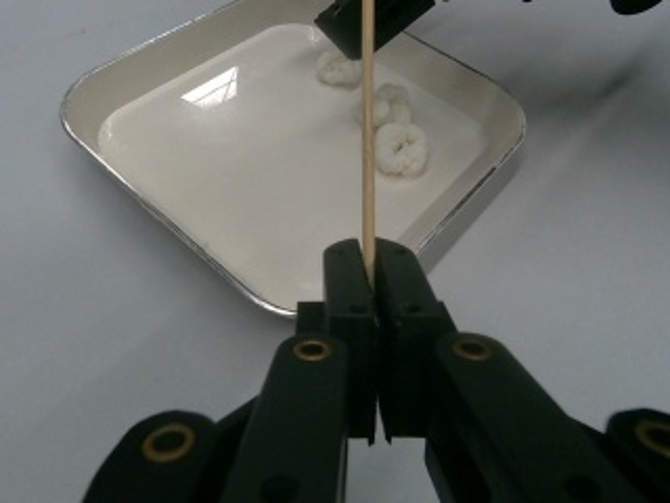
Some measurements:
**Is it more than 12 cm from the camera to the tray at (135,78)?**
yes

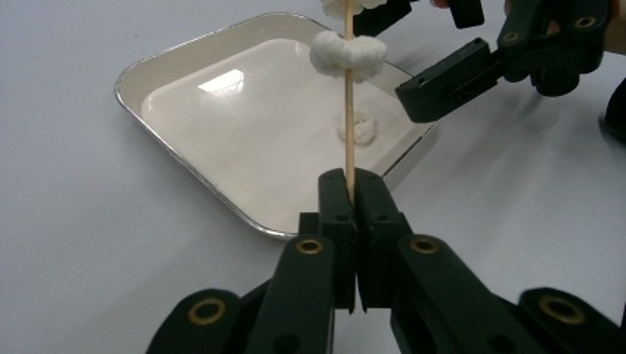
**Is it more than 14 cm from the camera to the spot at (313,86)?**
yes

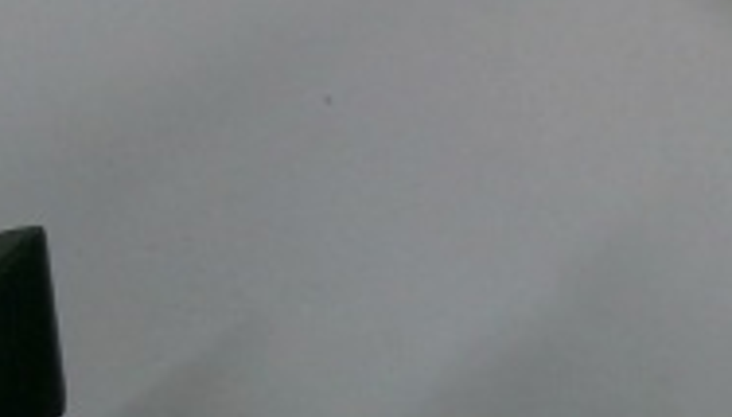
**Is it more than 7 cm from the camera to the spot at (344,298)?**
yes

